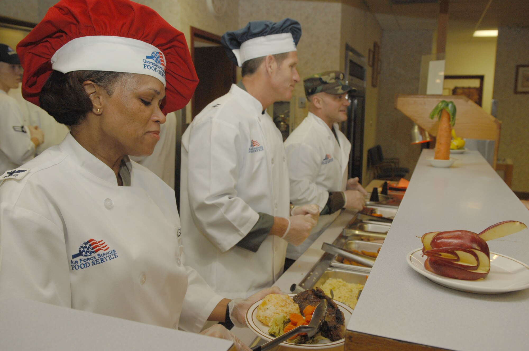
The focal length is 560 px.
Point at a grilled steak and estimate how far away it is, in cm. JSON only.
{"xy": [331, 315], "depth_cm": 145.3}
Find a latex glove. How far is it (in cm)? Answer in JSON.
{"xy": [246, 304], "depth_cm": 158.8}
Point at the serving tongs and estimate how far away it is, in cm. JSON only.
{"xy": [348, 254], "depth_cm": 203.1}
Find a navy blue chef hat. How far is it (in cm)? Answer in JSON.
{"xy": [261, 40], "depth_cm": 221.1}
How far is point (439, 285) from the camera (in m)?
1.151
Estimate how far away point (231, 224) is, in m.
1.981
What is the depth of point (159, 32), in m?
1.523
